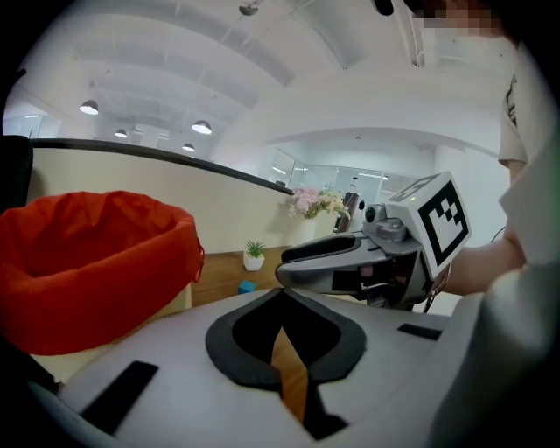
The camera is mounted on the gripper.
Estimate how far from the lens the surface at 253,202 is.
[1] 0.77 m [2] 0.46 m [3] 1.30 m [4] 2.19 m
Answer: [2] 0.46 m
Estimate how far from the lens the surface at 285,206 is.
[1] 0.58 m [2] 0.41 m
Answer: [1] 0.58 m
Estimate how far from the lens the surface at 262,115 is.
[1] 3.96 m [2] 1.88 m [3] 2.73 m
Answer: [3] 2.73 m
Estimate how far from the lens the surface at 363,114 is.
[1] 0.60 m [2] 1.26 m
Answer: [2] 1.26 m
